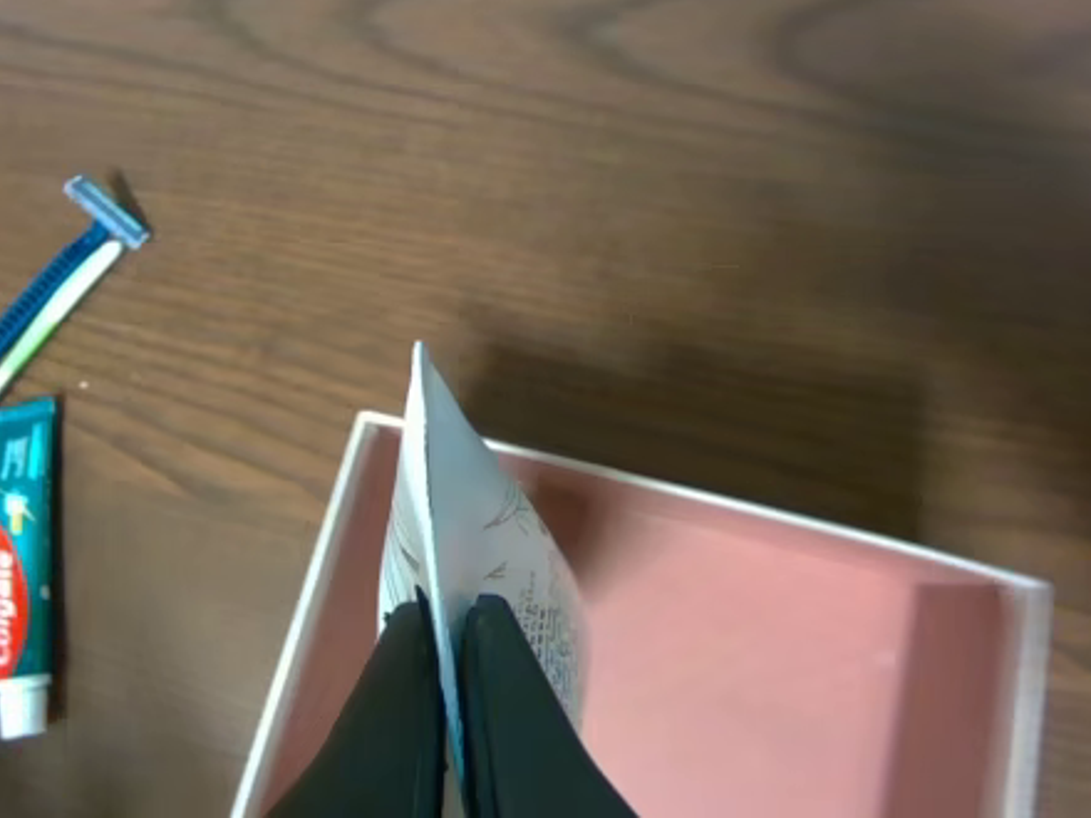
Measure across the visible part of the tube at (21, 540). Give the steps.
Physical span ≈ 14.4 cm
Edge pixels: (18, 737), (24, 405)
Apparent span = sqrt((24 - 18)^2 + (737 - 405)^2) = 332 px
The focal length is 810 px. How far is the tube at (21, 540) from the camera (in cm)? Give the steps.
Depth = focal length * physical span / apparent span = 810 * 14.4 / 332 = 35.1 cm
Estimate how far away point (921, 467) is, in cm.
29.7
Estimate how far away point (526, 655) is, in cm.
7.8
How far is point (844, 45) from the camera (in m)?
0.346
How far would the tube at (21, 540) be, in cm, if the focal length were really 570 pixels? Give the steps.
Depth = focal length * physical span / apparent span = 570 * 14.4 / 332 = 24.7 cm
